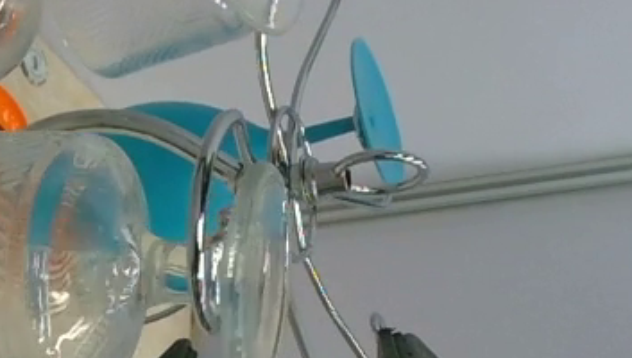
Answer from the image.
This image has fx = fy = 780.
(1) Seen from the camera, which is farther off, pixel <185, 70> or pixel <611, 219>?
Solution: pixel <611, 219>
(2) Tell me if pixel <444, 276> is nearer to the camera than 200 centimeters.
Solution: yes
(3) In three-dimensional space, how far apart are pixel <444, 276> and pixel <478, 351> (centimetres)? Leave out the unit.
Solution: 10.6
